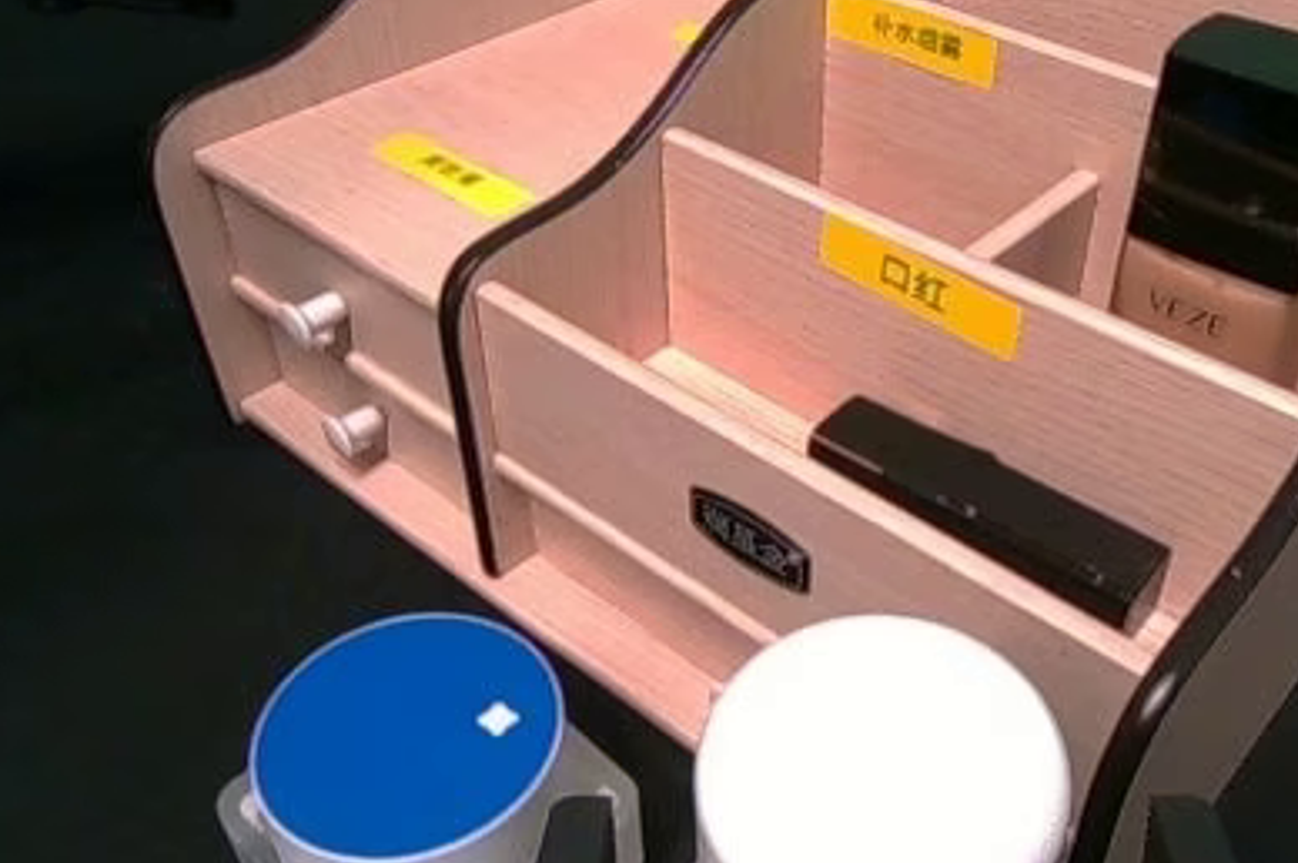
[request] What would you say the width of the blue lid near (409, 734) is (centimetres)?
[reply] 5.3 centimeters
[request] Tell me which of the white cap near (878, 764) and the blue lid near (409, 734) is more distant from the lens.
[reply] the blue lid
